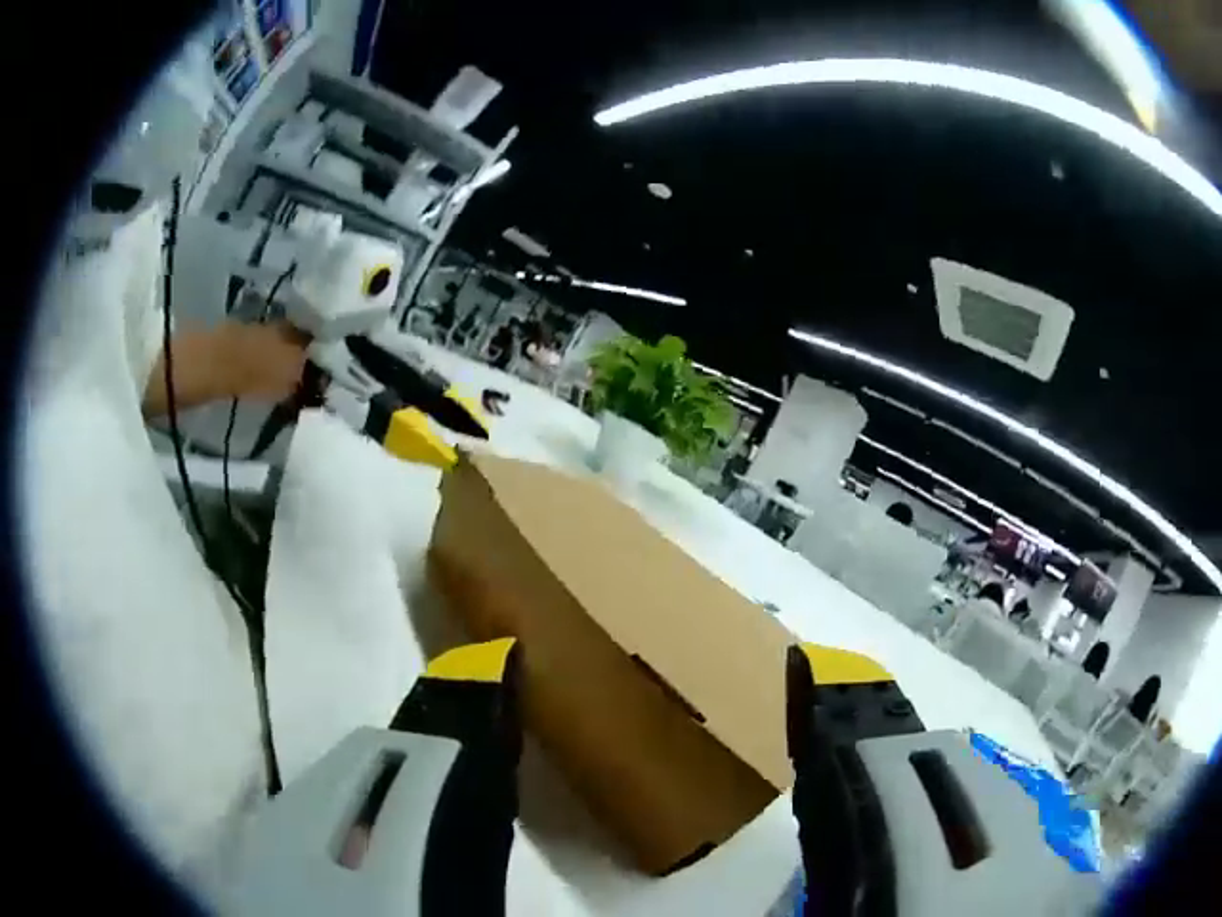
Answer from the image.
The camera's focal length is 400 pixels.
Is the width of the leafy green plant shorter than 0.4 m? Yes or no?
yes

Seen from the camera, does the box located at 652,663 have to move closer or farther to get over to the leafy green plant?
farther

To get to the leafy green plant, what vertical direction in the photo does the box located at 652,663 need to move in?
up

